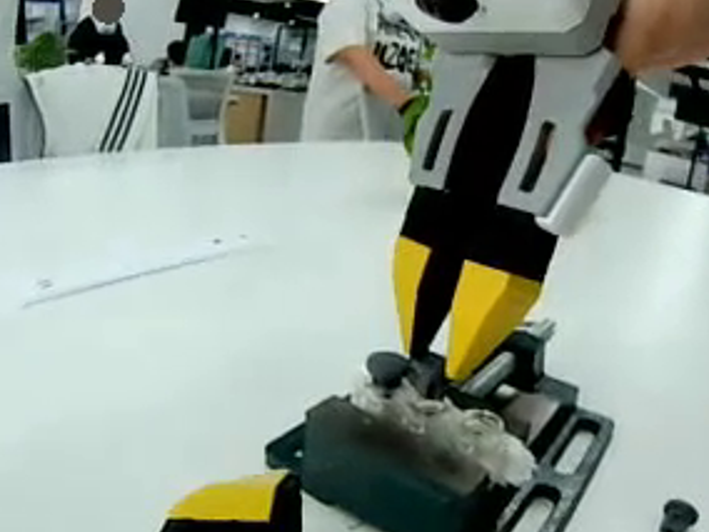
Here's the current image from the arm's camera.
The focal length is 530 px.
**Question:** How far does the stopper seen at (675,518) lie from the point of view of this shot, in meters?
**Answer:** 0.197 meters.

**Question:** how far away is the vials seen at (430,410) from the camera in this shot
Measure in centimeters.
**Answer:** 21.5 centimeters.

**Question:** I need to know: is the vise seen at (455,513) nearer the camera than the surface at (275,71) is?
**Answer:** Yes.

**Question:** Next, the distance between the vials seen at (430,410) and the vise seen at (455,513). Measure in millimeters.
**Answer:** 46 millimeters.

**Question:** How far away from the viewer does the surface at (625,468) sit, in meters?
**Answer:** 0.251 meters.

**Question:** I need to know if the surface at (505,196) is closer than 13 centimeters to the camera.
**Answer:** No.

